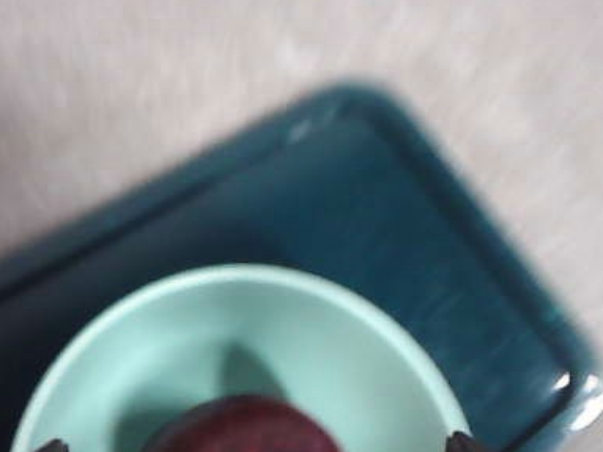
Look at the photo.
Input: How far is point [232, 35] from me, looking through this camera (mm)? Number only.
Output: 300
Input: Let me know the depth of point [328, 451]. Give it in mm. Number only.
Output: 190
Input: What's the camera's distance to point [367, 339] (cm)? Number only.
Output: 20.7
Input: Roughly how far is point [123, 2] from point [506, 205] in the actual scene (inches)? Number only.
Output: 7.0
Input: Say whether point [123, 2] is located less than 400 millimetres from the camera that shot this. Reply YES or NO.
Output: YES
